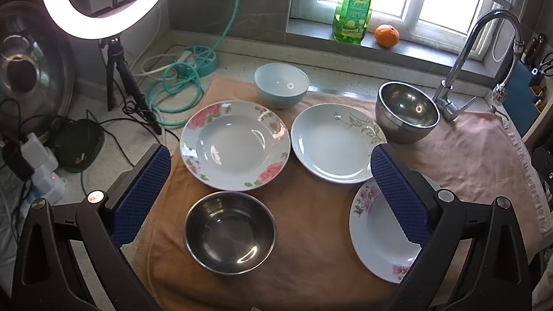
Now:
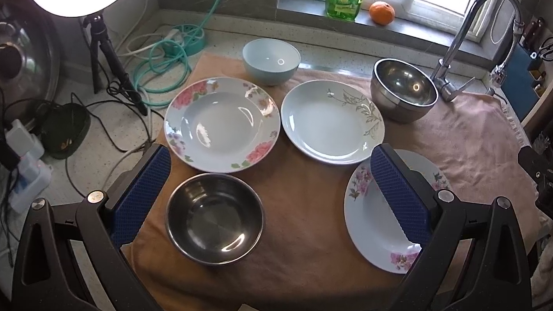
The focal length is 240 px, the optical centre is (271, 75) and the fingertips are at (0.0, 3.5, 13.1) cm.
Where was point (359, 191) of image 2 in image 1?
[363, 208]
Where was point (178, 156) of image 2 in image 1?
[194, 175]
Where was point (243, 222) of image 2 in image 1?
[256, 236]
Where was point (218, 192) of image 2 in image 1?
[233, 209]
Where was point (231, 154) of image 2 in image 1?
[244, 174]
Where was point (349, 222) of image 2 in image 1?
[354, 236]
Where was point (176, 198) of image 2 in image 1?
[194, 214]
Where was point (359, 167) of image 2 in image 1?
[363, 186]
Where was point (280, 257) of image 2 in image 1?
[290, 268]
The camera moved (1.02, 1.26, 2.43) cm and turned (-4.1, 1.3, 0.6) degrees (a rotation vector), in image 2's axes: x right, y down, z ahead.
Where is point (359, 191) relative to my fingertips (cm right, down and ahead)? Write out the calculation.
Same point in image 1: (363, 208)
Lens distortion: too large to triangulate
Depth ≈ 28.7 cm
Right of the camera ≈ 12.1 cm
Down from the camera ≈ 16.0 cm
Offset = (right, down, depth) - fingertips = (12.1, 16.0, 28.7) - (0.0, 3.5, 13.1) = (12.1, 12.5, 15.6) cm
If I closed now, would that point be between the fingertips? no
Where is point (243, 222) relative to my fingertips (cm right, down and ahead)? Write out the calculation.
Same point in image 1: (256, 236)
Lens distortion: too large to triangulate
Depth ≈ 25.0 cm
Right of the camera ≈ -3.4 cm
Down from the camera ≈ 17.8 cm
Offset = (right, down, depth) - fingertips = (-3.4, 17.8, 25.0) - (0.0, 3.5, 13.1) = (-3.4, 14.3, 11.9) cm
If I closed now, would that point be between the fingertips? no
